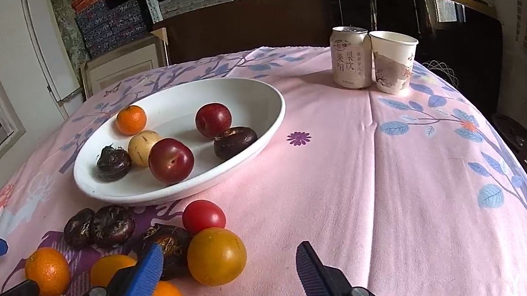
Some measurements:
depth check: moving the paper cup at pixel 393,49 to the yellow-orange tomato at pixel 216,253, does it go closer to the camera or farther from it? Return JSON.
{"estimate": "closer"}

For the paper cup at pixel 393,49, the stationary target, which direction must the yellow-orange tomato at pixel 216,253 be moved horizontally in the image? Return JSON.
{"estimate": "right"}

To drag the paper cup at pixel 393,49 across to the red cherry tomato at pixel 201,214, does it go up or down in the image? Return JSON.
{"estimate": "down"}

Is the yellow-orange tomato at pixel 216,253 wider than 0.06m across? Return JSON.
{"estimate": false}

In the image, to move the yellow-orange tomato at pixel 216,253 to the paper cup at pixel 393,49, is the direction down or up? Return JSON.
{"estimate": "up"}

